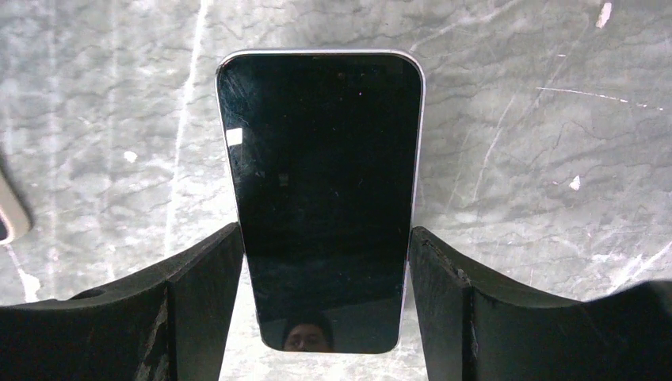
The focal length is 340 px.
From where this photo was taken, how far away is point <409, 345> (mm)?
203
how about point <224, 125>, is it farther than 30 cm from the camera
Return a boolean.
False
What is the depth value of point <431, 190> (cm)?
16.5
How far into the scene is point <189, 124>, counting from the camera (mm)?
174
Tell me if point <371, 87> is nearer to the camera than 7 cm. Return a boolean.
False
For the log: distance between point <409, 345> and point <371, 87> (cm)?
15.7
